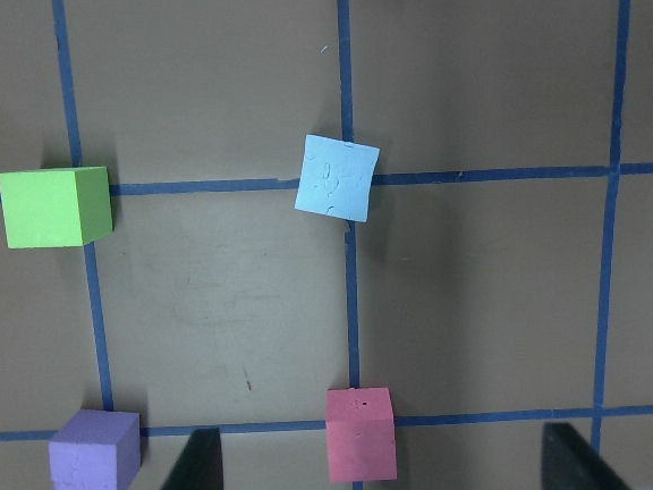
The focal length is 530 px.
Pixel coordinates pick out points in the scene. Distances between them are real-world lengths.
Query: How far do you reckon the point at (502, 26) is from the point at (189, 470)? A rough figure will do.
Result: 439 mm
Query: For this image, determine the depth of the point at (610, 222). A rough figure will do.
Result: 482 mm
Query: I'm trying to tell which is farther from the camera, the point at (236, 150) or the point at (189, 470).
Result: the point at (236, 150)
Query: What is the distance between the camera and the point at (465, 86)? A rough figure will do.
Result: 456 mm
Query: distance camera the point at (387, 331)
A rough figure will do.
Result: 508 mm
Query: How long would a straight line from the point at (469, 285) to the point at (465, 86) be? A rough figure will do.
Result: 181 mm
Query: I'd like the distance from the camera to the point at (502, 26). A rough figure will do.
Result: 444 mm
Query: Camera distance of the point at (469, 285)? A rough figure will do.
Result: 498 mm
